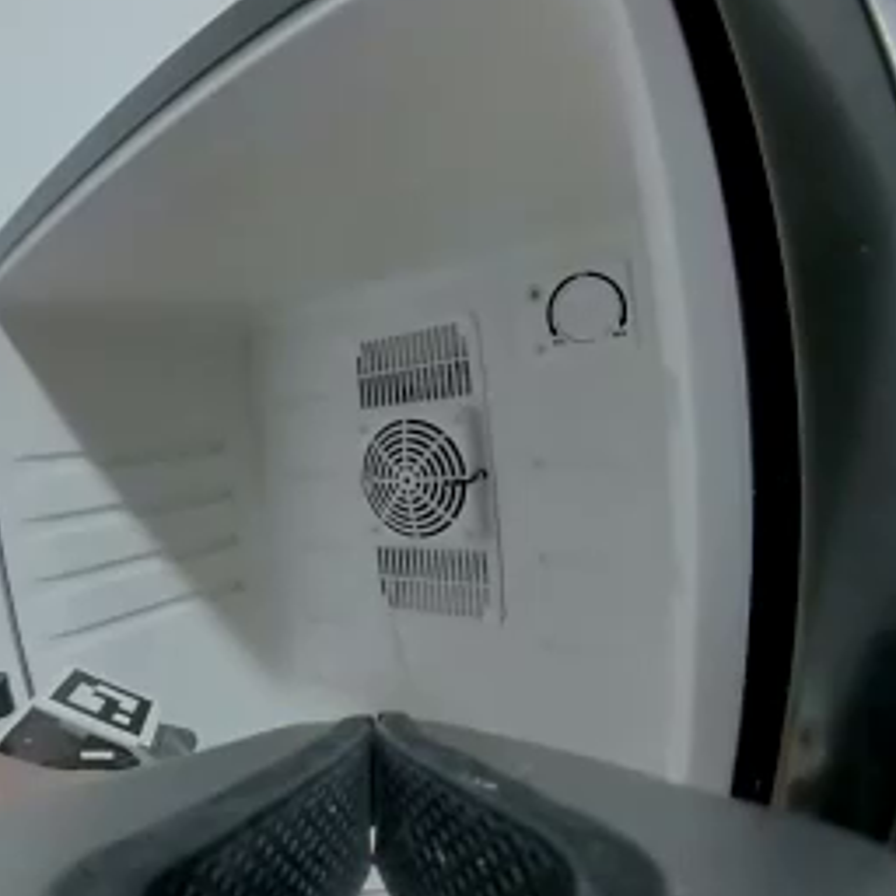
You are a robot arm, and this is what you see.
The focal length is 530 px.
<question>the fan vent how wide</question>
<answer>7.5 cm.</answer>
